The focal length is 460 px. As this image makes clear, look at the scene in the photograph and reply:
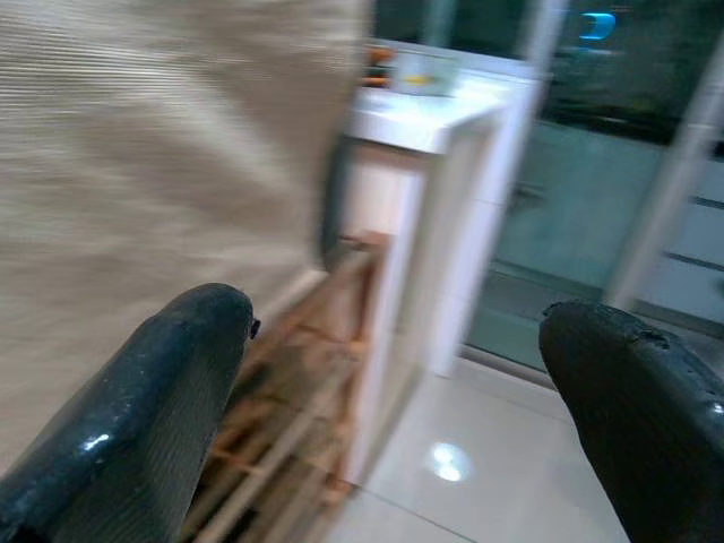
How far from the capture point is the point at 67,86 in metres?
0.182

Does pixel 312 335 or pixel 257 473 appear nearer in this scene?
pixel 257 473

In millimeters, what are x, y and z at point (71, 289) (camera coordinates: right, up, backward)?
(-131, -10, -207)

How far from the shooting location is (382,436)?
102.2 centimetres

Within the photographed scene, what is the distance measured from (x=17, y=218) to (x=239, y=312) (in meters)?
0.141

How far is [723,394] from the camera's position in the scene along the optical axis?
0.202 feet

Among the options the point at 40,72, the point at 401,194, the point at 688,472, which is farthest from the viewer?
the point at 401,194

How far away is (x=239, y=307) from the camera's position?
0.308 feet

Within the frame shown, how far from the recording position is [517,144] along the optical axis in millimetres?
1009

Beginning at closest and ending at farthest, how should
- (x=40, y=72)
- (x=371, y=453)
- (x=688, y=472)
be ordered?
(x=688, y=472) < (x=40, y=72) < (x=371, y=453)

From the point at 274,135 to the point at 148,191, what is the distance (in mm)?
115

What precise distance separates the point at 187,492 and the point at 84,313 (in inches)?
6.89

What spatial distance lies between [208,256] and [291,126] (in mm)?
117

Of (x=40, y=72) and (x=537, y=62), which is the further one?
(x=537, y=62)

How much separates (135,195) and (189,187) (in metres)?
0.037

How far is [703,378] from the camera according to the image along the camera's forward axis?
0.064 metres

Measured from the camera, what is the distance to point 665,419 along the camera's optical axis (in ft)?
0.213

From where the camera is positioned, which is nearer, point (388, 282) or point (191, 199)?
point (191, 199)

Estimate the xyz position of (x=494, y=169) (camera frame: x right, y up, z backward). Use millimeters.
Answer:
(302, 222, -1038)

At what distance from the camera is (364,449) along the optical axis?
869 mm

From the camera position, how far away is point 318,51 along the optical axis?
1.073 feet

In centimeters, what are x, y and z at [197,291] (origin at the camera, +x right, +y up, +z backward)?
(-3.1, -0.5, -8.8)
